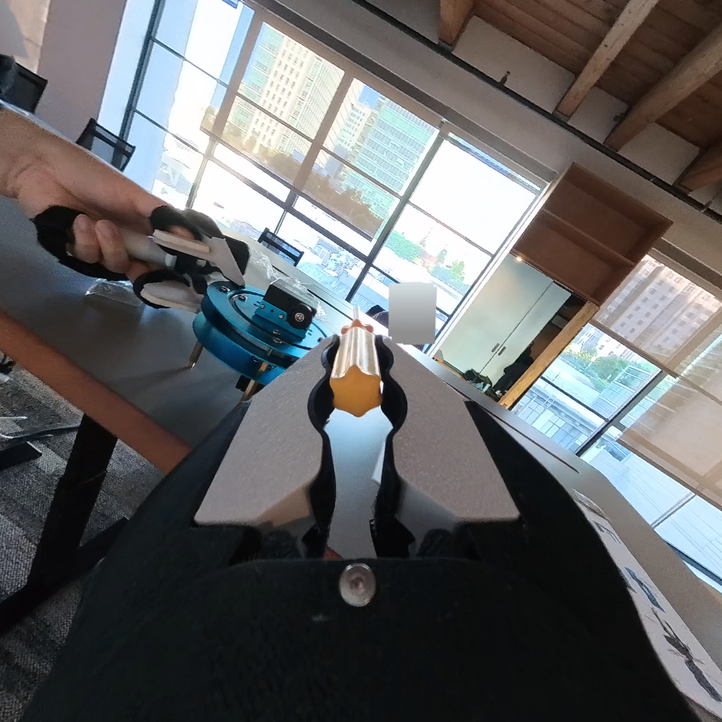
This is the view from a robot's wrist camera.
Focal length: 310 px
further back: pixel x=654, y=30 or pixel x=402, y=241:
pixel x=402, y=241
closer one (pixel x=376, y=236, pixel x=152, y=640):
pixel x=152, y=640
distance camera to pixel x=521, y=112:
2.9 metres
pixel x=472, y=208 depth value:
3.4 metres
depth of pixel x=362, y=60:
3.1 metres
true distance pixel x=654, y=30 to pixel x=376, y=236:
2.5 metres
